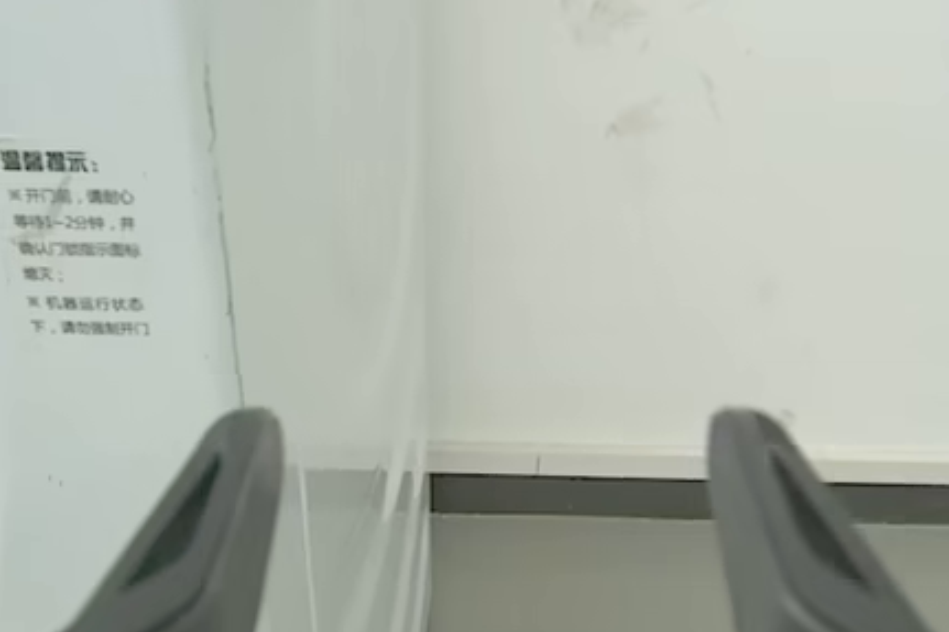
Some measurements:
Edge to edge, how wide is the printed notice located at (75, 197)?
Approximately 0.032m.
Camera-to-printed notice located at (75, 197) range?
Looks like 0.252m.
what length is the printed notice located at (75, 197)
Approximately 0.047m.
